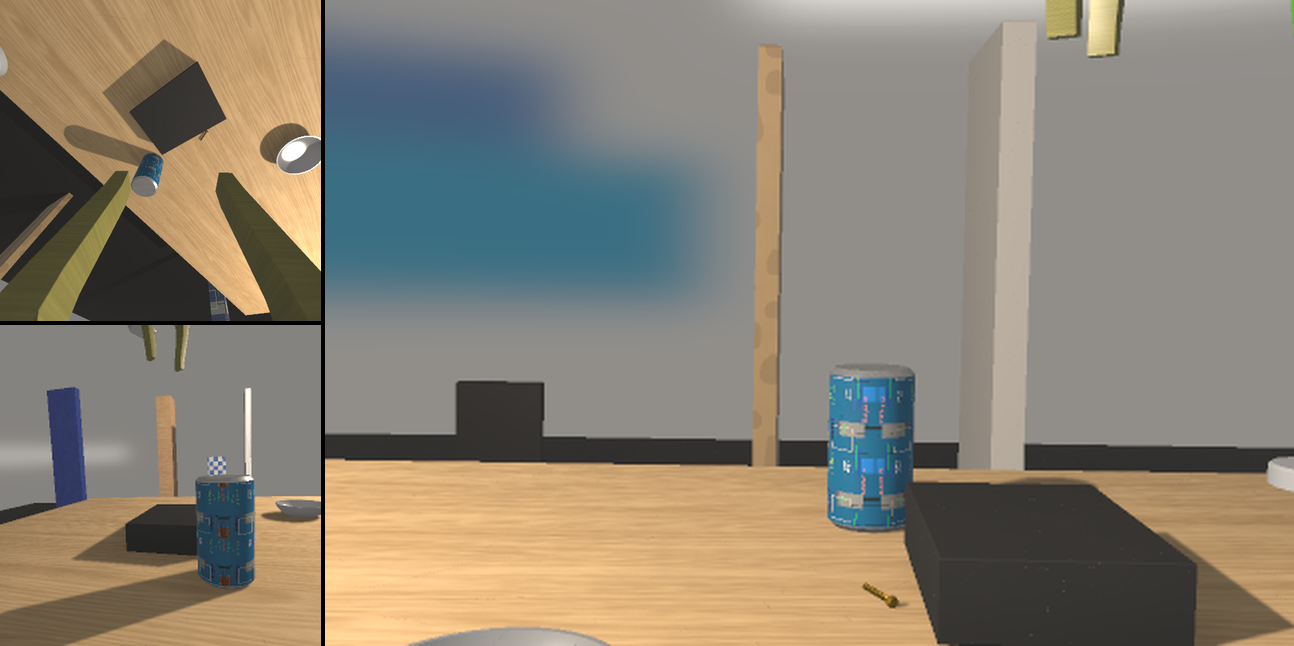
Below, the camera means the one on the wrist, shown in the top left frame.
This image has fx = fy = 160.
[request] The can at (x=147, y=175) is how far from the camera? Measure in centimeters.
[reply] The can at (x=147, y=175) sits about 38.2 cm away.
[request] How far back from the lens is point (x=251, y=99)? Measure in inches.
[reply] Looks like 14.3 in.
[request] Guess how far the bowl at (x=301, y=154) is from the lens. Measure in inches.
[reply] The depth is 16.1 in.
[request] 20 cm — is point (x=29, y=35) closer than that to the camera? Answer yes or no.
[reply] no
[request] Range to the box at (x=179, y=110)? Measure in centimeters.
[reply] Close to 35.9 cm.
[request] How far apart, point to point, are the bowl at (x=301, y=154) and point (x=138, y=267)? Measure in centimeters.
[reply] They're about 253.7 cm apart.
